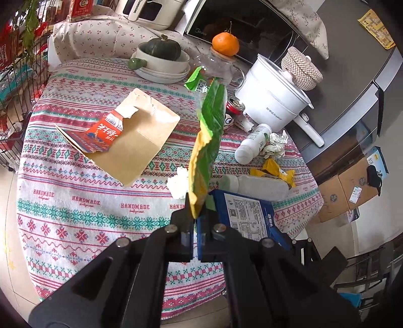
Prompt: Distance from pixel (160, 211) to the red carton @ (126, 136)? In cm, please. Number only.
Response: 14

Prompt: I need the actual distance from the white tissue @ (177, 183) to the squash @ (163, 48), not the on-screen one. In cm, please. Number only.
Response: 33

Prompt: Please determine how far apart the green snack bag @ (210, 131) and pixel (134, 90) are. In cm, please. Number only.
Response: 25

